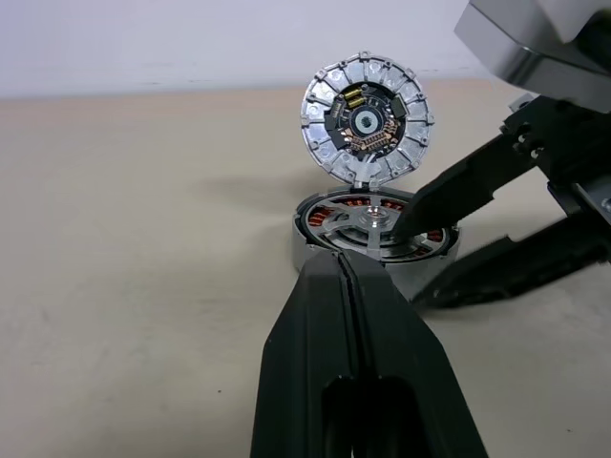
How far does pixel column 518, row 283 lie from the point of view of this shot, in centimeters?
14.1
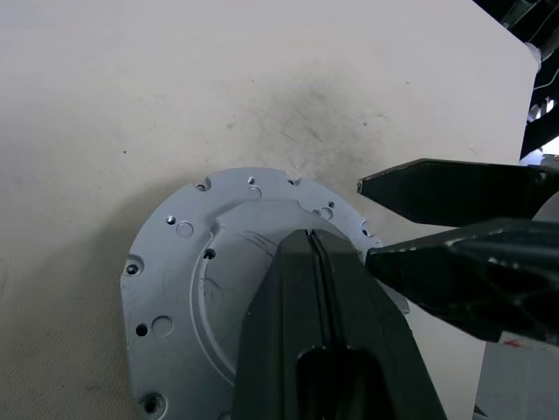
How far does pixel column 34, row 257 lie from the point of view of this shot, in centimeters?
10.8
